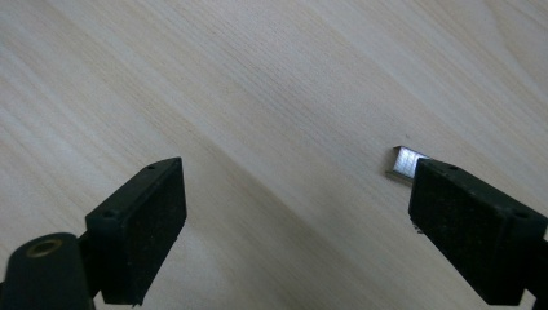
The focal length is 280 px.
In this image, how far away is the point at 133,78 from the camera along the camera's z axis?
13.0 cm

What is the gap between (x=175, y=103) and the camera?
0.427 feet

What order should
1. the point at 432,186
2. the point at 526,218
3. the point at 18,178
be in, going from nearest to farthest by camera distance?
1. the point at 526,218
2. the point at 432,186
3. the point at 18,178

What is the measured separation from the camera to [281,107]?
132 mm

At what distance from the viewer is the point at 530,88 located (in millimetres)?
138

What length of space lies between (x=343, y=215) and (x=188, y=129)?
0.081 meters

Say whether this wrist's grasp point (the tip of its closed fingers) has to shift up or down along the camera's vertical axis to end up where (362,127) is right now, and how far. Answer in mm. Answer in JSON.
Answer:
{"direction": "up", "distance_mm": 22}

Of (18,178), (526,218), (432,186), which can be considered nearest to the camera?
(526,218)

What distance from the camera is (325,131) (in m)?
0.132

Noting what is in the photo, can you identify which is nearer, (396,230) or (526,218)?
(526,218)

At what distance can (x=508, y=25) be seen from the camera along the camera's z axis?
0.141m

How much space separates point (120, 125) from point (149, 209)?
0.074 metres

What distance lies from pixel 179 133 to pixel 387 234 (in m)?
0.106

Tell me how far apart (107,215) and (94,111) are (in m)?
0.087

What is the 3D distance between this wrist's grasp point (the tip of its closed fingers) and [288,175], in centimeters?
1.7

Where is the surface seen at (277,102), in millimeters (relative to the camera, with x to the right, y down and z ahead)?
(2, -25, 132)

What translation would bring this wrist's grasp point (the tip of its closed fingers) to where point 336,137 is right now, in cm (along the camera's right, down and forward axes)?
(2.1, -1.7, 1.9)

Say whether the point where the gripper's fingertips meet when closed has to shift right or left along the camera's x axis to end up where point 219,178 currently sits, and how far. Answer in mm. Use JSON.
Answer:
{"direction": "left", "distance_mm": 33}

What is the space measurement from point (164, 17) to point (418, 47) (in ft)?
0.408

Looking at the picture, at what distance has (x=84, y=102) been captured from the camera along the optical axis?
0.128 meters

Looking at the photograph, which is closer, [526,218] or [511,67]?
[526,218]

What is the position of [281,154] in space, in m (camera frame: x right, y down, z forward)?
(0.004, -0.001, 0.130)

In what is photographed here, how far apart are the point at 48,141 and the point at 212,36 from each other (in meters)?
0.089

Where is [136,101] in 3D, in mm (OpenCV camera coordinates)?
(-63, -25, 129)

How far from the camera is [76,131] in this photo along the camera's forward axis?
12.7 centimetres

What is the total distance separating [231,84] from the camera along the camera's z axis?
13.2 cm
